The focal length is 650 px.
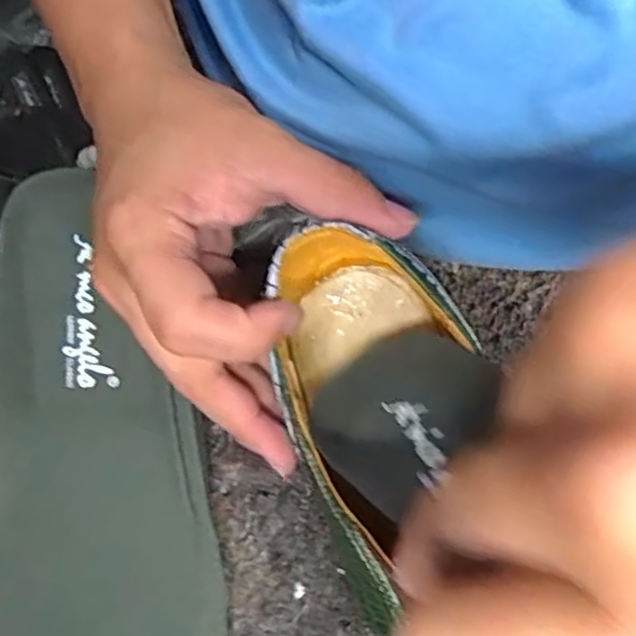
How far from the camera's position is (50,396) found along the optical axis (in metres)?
0.320

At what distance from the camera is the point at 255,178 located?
242 mm

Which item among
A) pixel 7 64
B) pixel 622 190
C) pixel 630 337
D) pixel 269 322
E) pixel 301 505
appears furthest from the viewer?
pixel 7 64

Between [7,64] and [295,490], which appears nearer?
[295,490]

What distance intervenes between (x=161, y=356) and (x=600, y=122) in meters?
0.184

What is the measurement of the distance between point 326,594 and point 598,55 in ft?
0.857

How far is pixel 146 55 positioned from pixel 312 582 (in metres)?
0.241

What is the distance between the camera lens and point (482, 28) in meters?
0.235

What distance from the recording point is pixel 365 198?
24.9cm

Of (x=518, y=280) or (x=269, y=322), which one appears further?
(x=518, y=280)

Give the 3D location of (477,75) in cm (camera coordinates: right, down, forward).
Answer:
(5.8, -8.6, 24.3)

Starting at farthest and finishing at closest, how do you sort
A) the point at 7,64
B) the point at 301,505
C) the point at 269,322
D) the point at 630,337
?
1. the point at 7,64
2. the point at 301,505
3. the point at 269,322
4. the point at 630,337

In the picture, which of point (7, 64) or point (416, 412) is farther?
point (7, 64)

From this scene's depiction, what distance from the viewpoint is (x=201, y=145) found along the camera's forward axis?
0.788 feet

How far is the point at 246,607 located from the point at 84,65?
0.817 ft

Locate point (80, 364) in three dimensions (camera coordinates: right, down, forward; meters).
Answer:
(-0.110, 0.024, 0.325)

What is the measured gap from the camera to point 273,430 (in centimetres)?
25.8

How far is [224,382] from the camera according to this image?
0.255 metres

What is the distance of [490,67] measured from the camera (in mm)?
240

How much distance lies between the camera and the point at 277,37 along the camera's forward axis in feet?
0.942

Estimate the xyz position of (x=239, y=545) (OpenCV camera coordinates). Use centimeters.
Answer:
(-3.9, 11.6, 32.7)

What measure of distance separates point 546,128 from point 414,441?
12.7 centimetres
